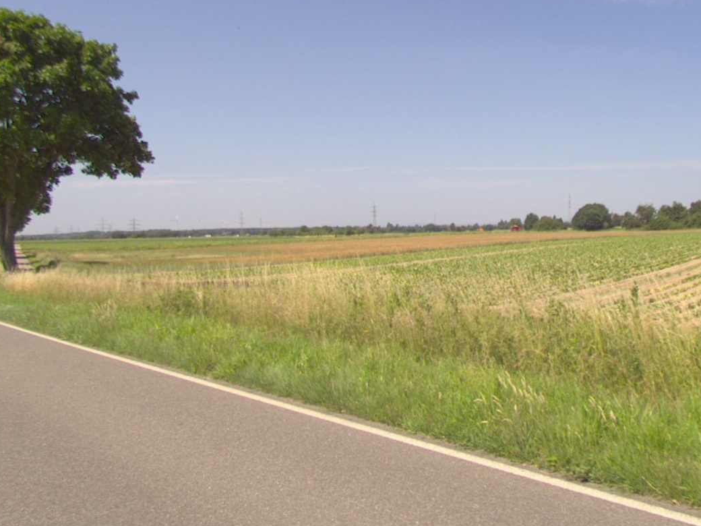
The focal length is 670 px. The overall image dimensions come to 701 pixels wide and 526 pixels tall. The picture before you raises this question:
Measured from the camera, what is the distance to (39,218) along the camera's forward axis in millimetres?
32162

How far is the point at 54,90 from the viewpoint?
91.8 ft

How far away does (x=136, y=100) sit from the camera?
29.1 m

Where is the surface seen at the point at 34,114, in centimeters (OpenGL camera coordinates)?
(-1223, 565, -2763)

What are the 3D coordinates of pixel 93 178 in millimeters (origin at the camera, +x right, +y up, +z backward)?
(-11879, 3882, -32819)

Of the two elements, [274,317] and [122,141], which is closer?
[274,317]

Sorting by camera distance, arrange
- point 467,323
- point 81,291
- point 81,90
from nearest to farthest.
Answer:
point 467,323 < point 81,291 < point 81,90

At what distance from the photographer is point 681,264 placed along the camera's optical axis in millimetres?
41021

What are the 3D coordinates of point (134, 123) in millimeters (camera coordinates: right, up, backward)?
(-8421, 5374, -27435)

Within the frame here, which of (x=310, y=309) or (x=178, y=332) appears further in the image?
(x=178, y=332)

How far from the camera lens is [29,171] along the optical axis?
3175 centimetres

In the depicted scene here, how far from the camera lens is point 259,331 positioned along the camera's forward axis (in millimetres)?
10208

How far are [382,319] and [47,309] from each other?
932 centimetres

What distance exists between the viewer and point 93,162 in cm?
3231

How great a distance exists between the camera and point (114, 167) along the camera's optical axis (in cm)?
2881

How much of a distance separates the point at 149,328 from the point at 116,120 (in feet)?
63.4

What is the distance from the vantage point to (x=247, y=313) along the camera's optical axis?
35.4ft

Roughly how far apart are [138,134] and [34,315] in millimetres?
18806

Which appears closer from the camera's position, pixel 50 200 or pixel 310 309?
pixel 310 309

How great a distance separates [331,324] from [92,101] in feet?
70.4

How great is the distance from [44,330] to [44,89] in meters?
17.7

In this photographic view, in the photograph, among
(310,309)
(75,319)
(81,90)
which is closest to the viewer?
(310,309)

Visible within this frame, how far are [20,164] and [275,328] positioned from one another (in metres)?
21.8
